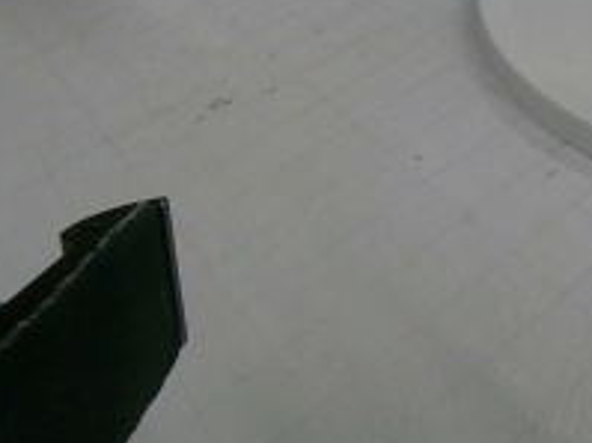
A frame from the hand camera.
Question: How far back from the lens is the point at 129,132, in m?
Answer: 0.251 metres

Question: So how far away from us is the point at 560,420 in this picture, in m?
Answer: 0.147 metres

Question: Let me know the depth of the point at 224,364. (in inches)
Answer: 7.0 inches

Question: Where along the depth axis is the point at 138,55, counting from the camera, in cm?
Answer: 28.4 centimetres

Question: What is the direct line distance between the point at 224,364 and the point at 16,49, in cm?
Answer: 19.9 centimetres

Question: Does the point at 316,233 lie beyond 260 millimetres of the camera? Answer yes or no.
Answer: no

